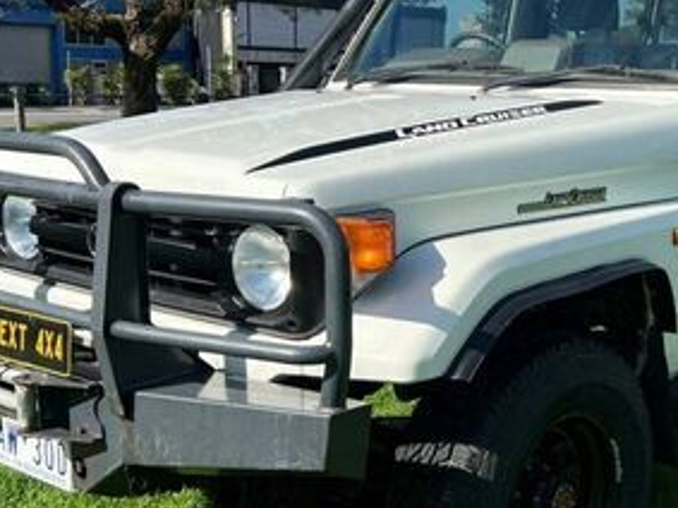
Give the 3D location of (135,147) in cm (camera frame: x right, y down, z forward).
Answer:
(-55, -29, 323)

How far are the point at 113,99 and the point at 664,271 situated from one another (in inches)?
1939

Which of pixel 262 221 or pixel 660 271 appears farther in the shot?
pixel 660 271

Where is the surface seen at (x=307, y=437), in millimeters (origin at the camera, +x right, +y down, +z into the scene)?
(-65, 401, 2522)

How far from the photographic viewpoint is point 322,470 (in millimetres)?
2510

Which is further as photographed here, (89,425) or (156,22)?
(156,22)

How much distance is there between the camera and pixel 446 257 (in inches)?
110

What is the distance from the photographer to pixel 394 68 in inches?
168

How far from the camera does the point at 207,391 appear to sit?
2.75 m

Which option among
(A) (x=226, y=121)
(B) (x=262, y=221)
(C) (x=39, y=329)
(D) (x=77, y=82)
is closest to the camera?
(B) (x=262, y=221)

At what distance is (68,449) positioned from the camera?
2996 millimetres

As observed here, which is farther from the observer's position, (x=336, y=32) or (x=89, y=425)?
(x=336, y=32)

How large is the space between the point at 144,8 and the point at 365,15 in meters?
20.8

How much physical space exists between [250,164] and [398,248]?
433mm

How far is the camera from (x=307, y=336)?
2.68 meters

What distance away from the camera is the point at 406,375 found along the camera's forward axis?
2.62 m

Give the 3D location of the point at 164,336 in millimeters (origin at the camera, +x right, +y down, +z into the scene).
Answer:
(-394, 189, 2679)

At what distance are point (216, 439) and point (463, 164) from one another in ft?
3.09

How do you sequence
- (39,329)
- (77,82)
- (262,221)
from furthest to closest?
(77,82) → (39,329) → (262,221)

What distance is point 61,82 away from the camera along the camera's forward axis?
5830 centimetres

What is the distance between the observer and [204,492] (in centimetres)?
420

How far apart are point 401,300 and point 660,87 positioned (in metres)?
1.44

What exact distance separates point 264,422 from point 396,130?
0.99 m
